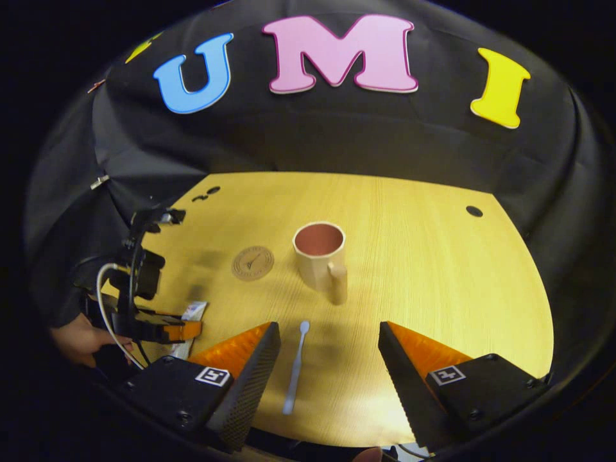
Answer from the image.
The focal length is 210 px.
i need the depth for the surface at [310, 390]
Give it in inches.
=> ~7.9 in
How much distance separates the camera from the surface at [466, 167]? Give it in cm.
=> ~45.7 cm
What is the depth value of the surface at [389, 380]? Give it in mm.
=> ~194 mm
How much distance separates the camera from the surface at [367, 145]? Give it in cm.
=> ~51.2 cm
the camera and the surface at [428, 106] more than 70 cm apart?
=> no
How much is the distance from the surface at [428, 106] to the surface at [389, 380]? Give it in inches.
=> ~24.9 in
